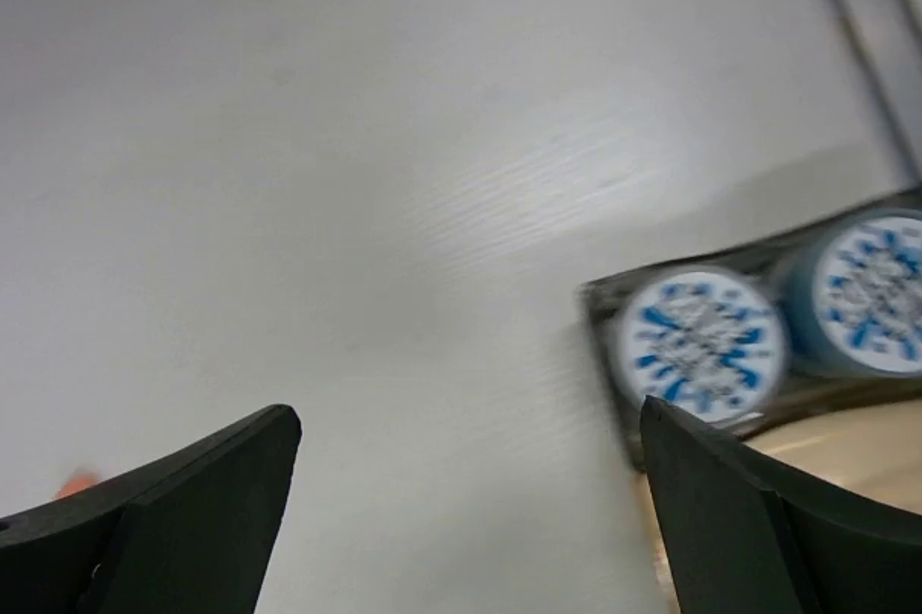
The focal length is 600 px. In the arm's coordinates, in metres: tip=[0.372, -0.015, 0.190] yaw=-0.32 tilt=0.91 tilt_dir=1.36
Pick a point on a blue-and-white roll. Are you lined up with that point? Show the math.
Blue-and-white roll: at (878, 294)
Going straight down, the gripper lands at: (522, 383)
Gap right in the picture ≈ 0.138 m
Gap up in the picture ≈ 0.036 m
Picture right, in the arm's axes = (cos(yaw), sin(yaw)) = (cos(-0.32), sin(-0.32)) = (0.949, -0.315)
Picture up, in the arm's axes = (-sin(yaw), cos(yaw)) = (0.315, 0.949)
Move = gap right × picture right + gap up × picture up = 0.138 × (0.949, -0.315) + 0.036 × (0.315, 0.949) = (0.142, -0.009) m
Goal = tip + move = (0.372, -0.015) + (0.142, -0.009) = (0.514, -0.024) m
Distance to move = √(0.142² + (-0.009)²) = 0.142 m
Lined up (within 0.02 m)? 0.142 ≥ 0.02, so no
